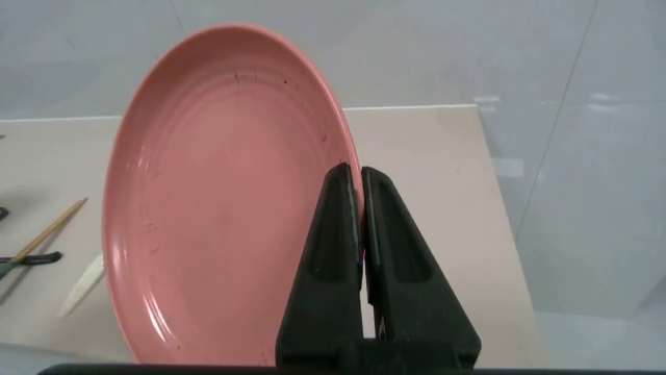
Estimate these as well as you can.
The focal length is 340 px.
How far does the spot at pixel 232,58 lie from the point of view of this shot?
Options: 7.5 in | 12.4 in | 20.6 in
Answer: 7.5 in
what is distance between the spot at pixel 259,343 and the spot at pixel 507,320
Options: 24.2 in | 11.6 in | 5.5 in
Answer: 11.6 in
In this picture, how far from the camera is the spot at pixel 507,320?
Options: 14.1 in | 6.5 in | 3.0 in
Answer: 14.1 in
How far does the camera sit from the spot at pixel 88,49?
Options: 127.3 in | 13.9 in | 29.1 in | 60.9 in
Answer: 29.1 in
